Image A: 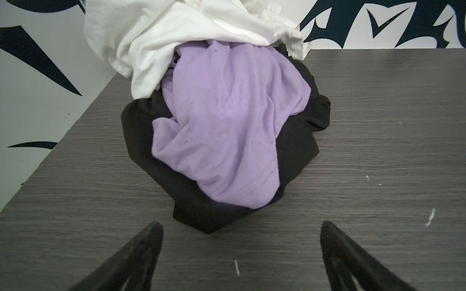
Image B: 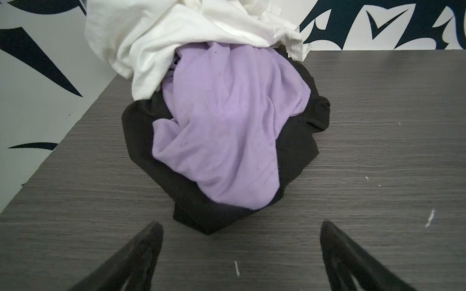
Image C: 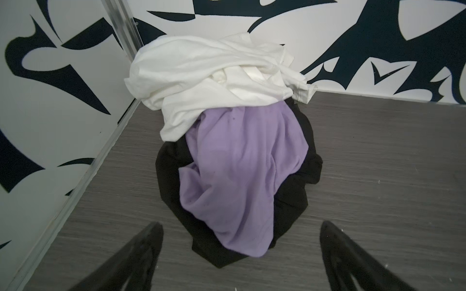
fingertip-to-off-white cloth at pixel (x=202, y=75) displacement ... 0.05 m left, 0.06 m up and 0.17 m forward
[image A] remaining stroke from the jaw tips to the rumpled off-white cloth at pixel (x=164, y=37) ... 0.15 m
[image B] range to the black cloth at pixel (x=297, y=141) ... 0.18 m
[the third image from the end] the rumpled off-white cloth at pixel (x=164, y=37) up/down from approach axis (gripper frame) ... 0.10 m up
